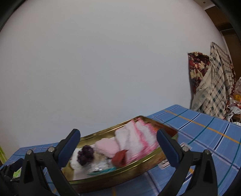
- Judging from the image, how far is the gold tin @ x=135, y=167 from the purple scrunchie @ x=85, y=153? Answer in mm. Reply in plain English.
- The distance of the gold tin @ x=135, y=167 from the purple scrunchie @ x=85, y=153 is about 138 millimetres.
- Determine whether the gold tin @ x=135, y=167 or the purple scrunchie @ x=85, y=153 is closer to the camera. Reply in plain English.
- Of the two, the gold tin @ x=135, y=167 and the purple scrunchie @ x=85, y=153, the one nearest the camera is the gold tin.
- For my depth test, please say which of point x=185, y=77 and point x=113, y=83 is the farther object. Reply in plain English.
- Given point x=185, y=77 and point x=113, y=83, the farther one from the lens is point x=185, y=77.
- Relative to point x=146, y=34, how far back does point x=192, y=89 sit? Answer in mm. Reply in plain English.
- In this image, point x=192, y=89 is behind point x=146, y=34 by roughly 127 millimetres.
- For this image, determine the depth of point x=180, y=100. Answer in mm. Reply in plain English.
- Point x=180, y=100 sits 472 millimetres from the camera.
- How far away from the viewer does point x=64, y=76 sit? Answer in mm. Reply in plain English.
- The estimated depth of point x=64, y=76 from the camera is 328 millimetres.
